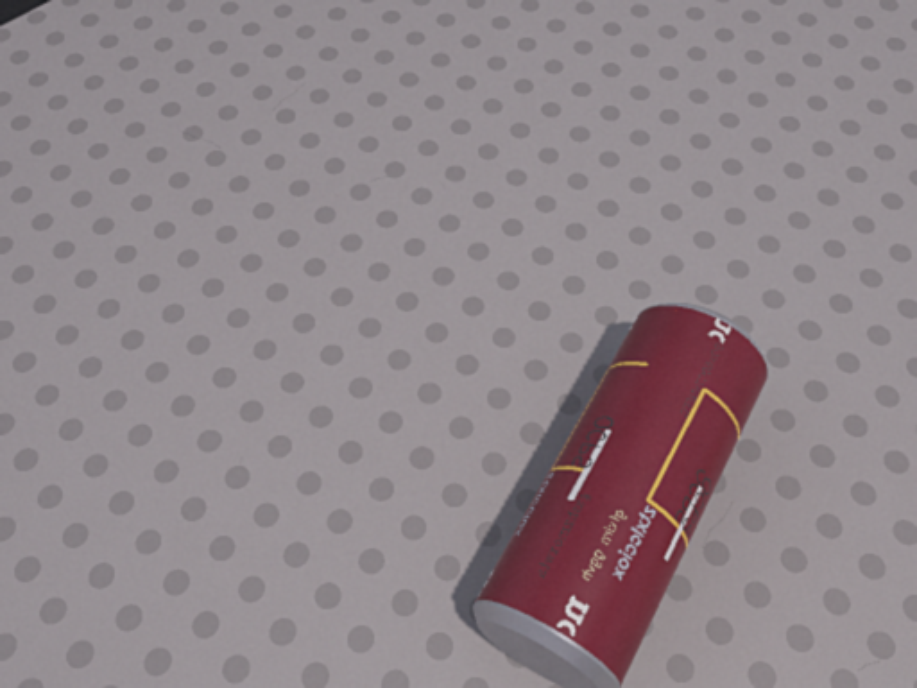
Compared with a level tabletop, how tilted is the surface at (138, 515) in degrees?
0 degrees

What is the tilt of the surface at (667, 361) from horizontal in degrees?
16 degrees

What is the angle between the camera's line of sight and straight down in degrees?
29 degrees

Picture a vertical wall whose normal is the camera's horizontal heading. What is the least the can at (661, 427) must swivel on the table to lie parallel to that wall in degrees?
60 degrees

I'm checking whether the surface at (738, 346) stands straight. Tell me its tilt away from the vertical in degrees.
62 degrees

